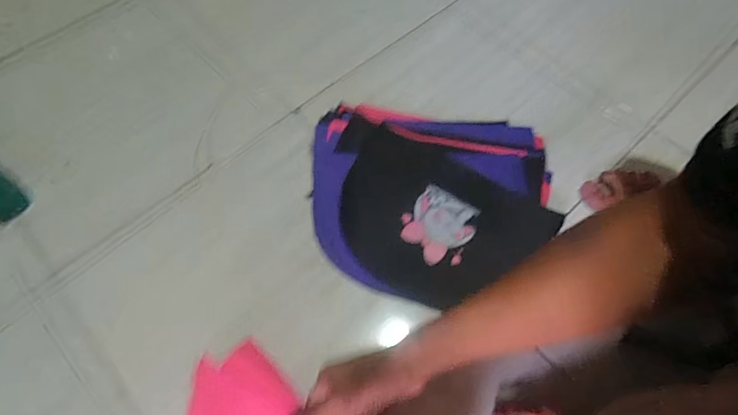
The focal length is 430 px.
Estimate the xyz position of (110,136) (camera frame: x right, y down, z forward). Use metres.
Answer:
(-0.402, -0.111, 0.669)

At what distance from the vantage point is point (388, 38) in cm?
75.5

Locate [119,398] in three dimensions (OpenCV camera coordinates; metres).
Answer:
(-0.286, 0.218, 0.493)

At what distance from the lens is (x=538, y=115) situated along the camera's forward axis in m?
0.683

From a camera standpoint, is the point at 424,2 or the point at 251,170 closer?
the point at 251,170

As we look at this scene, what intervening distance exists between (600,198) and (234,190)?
1.697 feet

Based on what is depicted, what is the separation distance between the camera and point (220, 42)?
2.418 ft

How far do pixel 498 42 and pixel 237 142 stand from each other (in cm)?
47.4

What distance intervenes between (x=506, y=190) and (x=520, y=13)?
393 millimetres

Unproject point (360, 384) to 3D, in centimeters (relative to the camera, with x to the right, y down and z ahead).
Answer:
(-0.7, 15.3, 37.1)

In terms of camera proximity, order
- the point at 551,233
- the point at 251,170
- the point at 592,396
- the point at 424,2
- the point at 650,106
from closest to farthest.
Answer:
1. the point at 592,396
2. the point at 551,233
3. the point at 251,170
4. the point at 650,106
5. the point at 424,2

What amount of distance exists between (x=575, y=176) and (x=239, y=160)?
0.497m

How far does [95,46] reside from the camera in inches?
28.25

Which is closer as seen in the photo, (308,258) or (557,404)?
(557,404)

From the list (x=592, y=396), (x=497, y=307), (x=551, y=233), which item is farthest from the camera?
(x=551, y=233)

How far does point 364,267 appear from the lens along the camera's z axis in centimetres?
56.8

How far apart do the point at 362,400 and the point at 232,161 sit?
0.409 meters

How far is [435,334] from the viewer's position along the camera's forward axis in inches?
14.56

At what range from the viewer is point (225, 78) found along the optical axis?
731 millimetres

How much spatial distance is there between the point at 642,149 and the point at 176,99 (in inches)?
29.11

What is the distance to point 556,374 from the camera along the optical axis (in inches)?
20.13

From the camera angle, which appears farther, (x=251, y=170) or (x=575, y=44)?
(x=575, y=44)

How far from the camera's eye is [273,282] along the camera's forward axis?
0.555 m
